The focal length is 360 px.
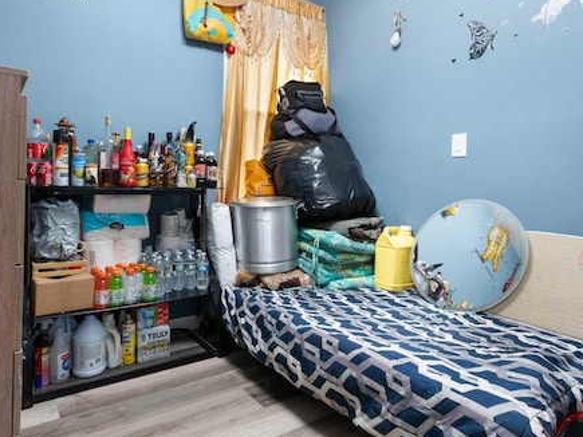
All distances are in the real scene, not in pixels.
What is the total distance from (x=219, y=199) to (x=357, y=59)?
1412 millimetres

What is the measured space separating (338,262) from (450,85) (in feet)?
3.86

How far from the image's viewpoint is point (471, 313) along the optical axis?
1.72 metres

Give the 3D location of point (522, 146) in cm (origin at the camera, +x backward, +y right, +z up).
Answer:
(-180, 110, 35)

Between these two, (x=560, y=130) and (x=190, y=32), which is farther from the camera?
(x=190, y=32)

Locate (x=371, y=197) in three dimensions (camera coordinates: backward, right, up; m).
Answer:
(-2.37, 0.51, 0.14)

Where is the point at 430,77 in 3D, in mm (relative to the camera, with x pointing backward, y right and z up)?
(-2130, 810, 840)

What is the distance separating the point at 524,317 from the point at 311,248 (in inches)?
39.6

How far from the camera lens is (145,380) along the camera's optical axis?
1763 mm

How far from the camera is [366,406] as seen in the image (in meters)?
1.28

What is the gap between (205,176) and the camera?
2.05 m

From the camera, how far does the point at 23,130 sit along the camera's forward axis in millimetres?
780

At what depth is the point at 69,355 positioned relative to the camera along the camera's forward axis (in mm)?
1666

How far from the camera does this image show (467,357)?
125 centimetres

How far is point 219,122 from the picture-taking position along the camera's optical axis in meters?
2.36

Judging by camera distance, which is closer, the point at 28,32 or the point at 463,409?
the point at 463,409

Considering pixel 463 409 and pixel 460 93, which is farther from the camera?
pixel 460 93

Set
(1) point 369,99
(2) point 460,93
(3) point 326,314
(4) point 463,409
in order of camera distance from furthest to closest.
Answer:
(1) point 369,99 → (2) point 460,93 → (3) point 326,314 → (4) point 463,409

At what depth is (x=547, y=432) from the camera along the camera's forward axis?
0.96 meters

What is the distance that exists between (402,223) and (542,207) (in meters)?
0.75

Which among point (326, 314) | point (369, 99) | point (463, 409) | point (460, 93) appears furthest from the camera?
point (369, 99)

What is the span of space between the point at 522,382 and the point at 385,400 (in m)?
0.38

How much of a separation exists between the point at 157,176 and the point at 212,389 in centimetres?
110
